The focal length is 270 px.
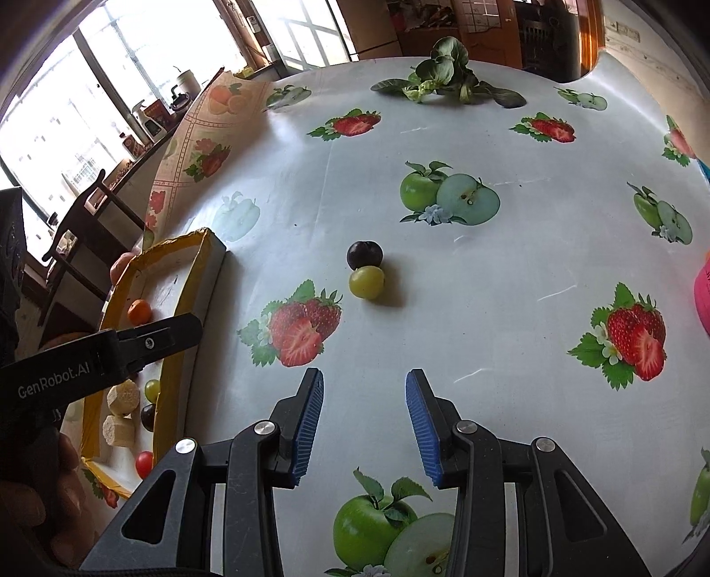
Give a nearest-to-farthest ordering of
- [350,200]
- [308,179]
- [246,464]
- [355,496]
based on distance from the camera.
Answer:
1. [246,464]
2. [355,496]
3. [350,200]
4. [308,179]

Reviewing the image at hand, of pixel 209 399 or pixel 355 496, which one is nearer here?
pixel 355 496

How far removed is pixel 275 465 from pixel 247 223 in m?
0.287

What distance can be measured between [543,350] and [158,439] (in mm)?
283

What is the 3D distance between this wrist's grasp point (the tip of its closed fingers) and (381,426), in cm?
4.2

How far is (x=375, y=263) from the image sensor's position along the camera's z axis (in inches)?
7.91

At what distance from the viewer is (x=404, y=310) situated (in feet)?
0.614

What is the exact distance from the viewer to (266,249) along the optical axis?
26.3 cm

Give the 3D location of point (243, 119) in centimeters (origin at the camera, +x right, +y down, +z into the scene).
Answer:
(-21.1, -33.2, 37.3)

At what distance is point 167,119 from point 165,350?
1.478 metres

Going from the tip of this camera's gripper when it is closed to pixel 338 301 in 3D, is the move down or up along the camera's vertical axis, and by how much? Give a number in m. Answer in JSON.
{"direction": "up", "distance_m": 0.040}

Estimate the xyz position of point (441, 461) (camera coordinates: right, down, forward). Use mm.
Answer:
(24, 46, 69)

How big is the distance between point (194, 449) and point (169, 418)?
0.519 feet

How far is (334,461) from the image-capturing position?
14.6 centimetres

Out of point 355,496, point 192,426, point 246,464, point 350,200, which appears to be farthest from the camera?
point 350,200

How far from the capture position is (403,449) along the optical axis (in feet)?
0.456

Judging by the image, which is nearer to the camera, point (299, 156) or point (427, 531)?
point (427, 531)

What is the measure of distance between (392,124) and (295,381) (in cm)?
30.1

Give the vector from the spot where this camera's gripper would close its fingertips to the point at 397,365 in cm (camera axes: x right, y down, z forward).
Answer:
(2.1, 0.2, 3.9)

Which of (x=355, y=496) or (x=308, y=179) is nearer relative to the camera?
(x=355, y=496)

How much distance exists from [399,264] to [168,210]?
0.416 m

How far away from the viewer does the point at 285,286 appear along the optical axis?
0.231 m

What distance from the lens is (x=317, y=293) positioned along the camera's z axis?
218mm

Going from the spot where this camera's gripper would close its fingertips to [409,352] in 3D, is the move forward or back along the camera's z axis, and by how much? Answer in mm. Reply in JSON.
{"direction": "forward", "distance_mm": 41}

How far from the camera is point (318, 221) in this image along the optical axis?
0.255m

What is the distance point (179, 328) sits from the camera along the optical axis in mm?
117

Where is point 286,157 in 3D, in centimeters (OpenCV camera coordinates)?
(-9.6, -18.9, 30.5)
